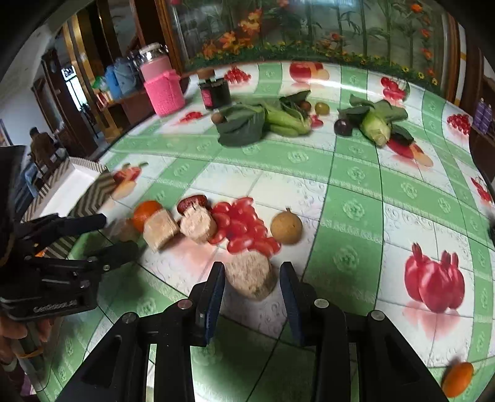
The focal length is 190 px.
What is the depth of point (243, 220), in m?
0.161
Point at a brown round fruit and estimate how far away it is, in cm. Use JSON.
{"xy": [286, 228], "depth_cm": 12.8}
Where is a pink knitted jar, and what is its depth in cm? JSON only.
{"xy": [164, 91], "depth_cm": 32.3}
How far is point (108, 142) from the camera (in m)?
1.739
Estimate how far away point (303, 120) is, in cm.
21.5
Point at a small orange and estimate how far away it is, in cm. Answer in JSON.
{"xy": [147, 208], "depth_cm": 15.2}
